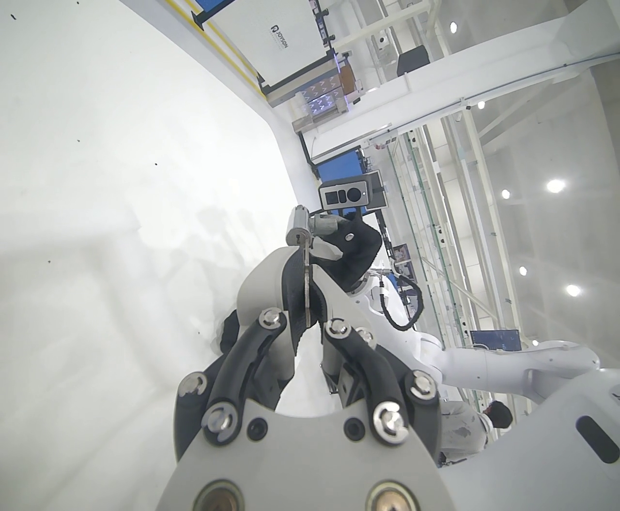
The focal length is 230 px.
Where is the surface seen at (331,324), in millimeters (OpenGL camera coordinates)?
(10, -23, -90)

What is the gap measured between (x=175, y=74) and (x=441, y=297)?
19.763ft

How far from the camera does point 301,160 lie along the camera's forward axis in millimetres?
3892

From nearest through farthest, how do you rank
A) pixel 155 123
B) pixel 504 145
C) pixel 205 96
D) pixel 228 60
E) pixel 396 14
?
pixel 155 123 → pixel 205 96 → pixel 228 60 → pixel 396 14 → pixel 504 145

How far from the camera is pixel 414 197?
509.7cm

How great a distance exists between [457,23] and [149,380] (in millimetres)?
6326

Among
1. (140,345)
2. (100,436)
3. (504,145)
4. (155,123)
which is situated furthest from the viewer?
(504,145)

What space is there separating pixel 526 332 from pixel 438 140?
4112 mm

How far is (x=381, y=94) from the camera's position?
3698 millimetres

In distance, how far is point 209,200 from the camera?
13.02 inches

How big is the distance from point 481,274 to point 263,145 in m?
5.56

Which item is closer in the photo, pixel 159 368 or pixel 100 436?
pixel 100 436

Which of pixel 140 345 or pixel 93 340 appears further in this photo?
pixel 140 345

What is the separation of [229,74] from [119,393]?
3.22m

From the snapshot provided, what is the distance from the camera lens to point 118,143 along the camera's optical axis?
218 mm

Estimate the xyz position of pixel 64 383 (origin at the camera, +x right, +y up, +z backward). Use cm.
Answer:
(-14.4, -7.0, -12.6)

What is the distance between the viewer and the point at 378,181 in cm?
237.7

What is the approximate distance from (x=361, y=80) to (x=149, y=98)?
5129mm

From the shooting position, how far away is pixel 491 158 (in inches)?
164.94

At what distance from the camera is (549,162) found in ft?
11.10

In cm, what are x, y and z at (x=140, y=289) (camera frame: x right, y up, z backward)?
(-14.7, -2.1, -20.0)

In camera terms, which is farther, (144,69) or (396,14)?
(396,14)

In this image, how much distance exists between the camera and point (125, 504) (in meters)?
0.13
